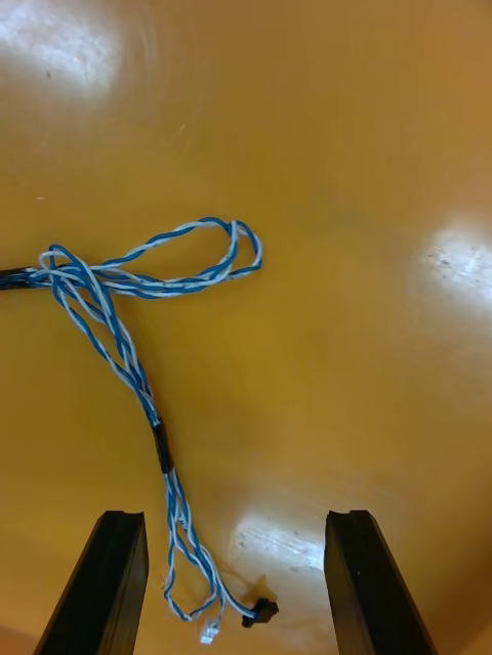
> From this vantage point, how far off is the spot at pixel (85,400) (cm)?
13.1
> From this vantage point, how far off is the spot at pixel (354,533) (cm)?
9.2
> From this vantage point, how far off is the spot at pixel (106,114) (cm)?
10.6
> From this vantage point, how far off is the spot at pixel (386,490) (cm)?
14.0
